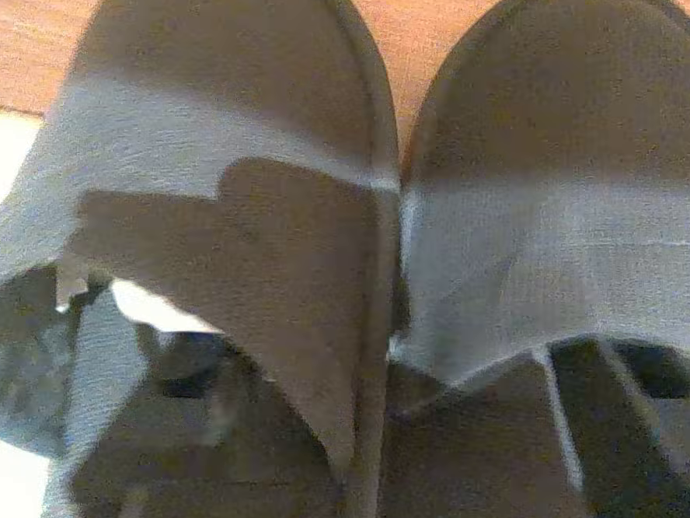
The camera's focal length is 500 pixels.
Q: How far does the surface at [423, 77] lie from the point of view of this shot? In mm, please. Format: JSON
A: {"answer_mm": 172}
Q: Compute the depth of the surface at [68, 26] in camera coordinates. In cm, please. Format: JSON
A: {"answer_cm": 17.1}
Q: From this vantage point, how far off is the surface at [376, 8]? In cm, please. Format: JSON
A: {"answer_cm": 17.5}
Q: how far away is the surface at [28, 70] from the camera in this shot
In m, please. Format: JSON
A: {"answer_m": 0.169}
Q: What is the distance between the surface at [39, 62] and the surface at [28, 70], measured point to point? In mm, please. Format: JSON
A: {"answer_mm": 4}
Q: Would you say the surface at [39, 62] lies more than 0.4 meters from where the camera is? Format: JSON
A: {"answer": false}
